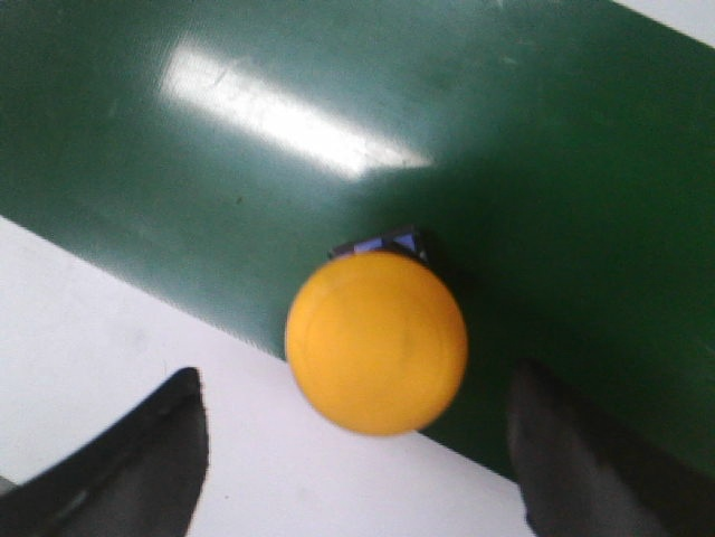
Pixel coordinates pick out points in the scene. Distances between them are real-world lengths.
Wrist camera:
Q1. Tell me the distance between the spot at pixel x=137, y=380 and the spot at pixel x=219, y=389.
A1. Looks like 4.2cm.

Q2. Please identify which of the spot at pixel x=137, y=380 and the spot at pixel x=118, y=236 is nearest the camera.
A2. It's the spot at pixel x=118, y=236.

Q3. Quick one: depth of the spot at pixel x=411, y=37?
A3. The spot at pixel x=411, y=37 sits about 17.6cm away.

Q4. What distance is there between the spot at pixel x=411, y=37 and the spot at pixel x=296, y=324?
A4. About 10.2cm, straight-line.

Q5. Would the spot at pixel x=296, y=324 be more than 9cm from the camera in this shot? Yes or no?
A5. yes

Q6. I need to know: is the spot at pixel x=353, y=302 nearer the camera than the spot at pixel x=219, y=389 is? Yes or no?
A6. yes

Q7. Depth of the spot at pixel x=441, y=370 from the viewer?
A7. It's roughly 12.3cm from the lens.

